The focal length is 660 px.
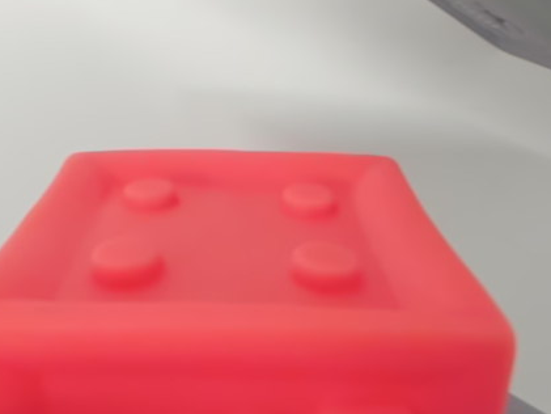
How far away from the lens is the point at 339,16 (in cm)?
16.2

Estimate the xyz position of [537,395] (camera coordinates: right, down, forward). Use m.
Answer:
(0.076, 0.054, 0.201)

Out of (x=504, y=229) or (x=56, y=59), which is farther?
(x=504, y=229)

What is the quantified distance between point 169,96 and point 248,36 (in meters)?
0.03

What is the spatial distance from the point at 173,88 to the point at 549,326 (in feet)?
0.41

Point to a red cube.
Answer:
(227, 309)

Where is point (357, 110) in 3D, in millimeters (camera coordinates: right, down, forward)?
(21, -25, 170)

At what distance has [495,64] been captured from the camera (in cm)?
16.8

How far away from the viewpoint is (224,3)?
16.0 cm

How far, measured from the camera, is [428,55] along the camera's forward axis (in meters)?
0.17

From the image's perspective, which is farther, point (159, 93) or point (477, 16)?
point (159, 93)

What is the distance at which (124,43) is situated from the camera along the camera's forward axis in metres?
0.16

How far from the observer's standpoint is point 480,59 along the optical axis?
16.7 centimetres

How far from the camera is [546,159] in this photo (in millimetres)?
177

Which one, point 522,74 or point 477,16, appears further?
point 522,74

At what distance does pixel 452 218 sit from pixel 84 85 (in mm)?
103

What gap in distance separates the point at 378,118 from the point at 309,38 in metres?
0.03

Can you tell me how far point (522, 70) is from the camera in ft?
0.55
